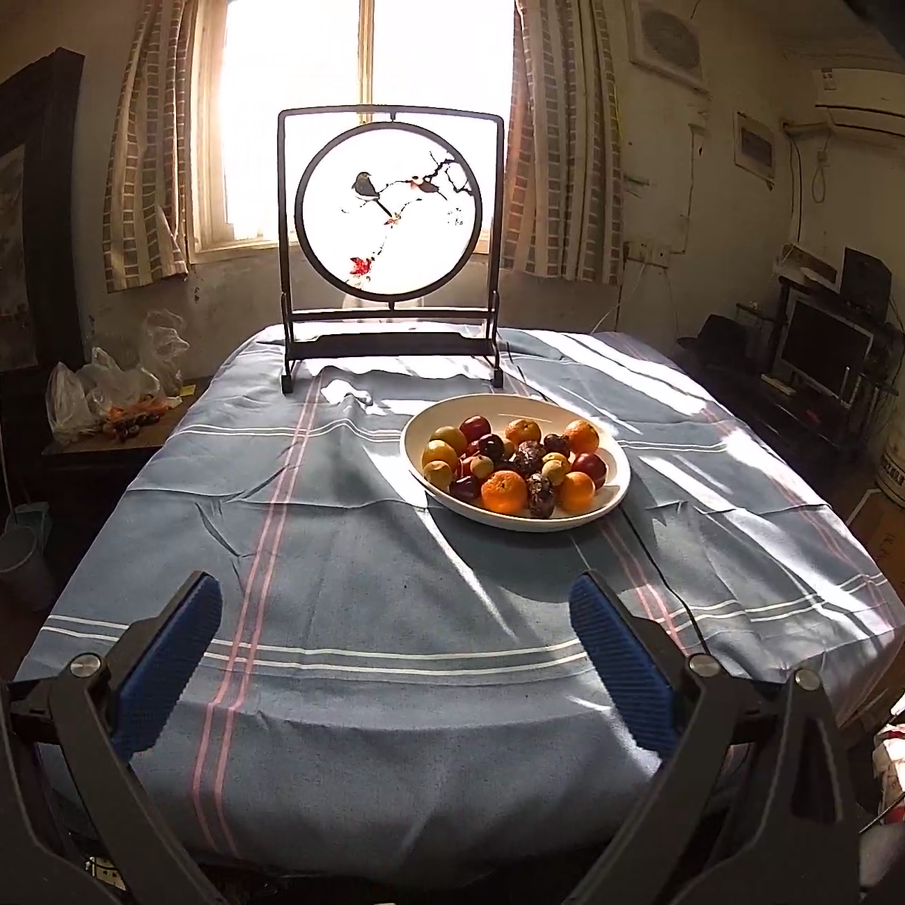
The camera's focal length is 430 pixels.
Q1. Which is closer to where the photo was taken from, the orange near 505,491 or the white plate? Tell me briefly.
A1. Closer: the orange

Q2. narrower than 7 cm, the orange near 505,491? Reply YES or NO.
A2. YES

